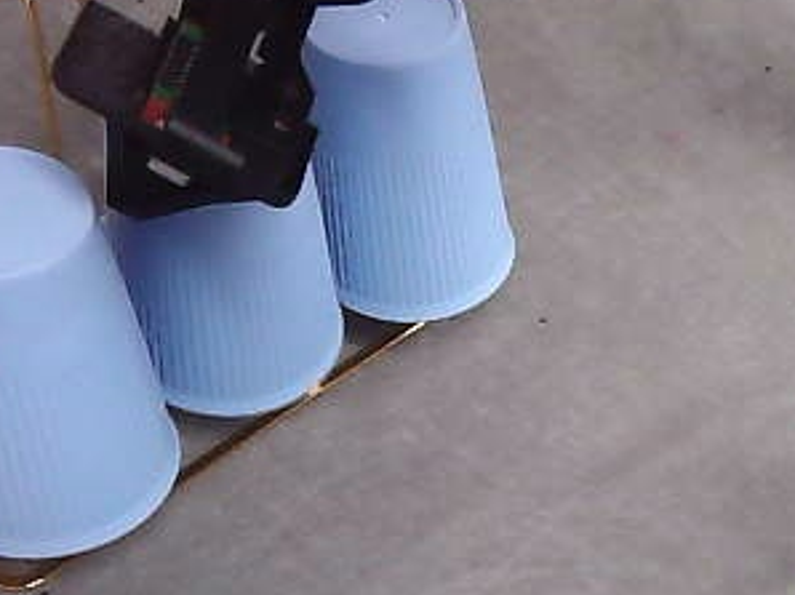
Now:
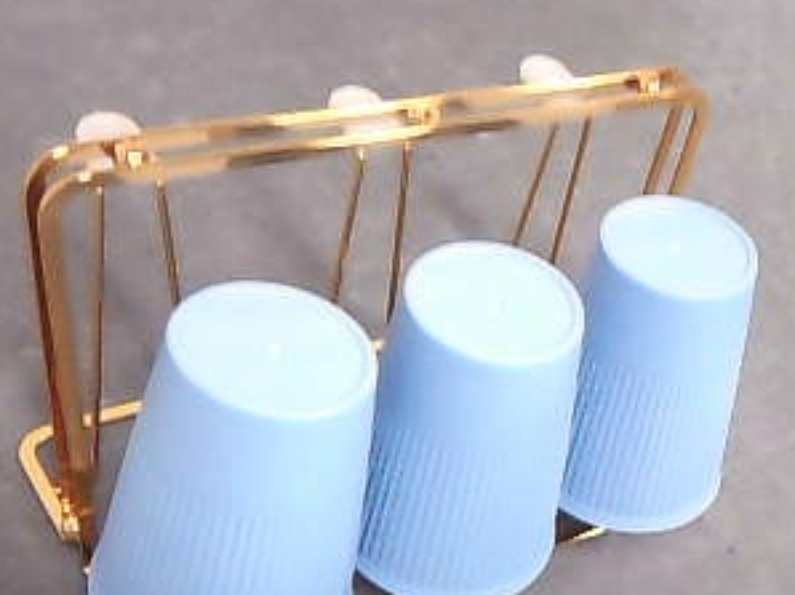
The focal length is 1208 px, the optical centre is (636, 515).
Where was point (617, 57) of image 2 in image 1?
out of view
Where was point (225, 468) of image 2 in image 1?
out of view
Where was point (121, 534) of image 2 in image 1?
out of view
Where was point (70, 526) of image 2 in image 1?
out of view
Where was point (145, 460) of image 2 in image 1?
out of view
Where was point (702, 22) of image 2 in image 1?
out of view
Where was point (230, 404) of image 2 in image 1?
out of view
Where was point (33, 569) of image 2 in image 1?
out of view
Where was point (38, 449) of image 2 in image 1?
out of view
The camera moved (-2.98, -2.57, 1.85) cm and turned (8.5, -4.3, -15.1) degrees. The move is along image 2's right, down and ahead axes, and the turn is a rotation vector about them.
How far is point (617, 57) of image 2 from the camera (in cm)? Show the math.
Match in image 1: out of view, so can't triangulate
Depth by eye: about 76.2 cm
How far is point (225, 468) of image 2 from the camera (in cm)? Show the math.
Match in image 1: out of view, so can't triangulate
Depth by eye: about 32.9 cm
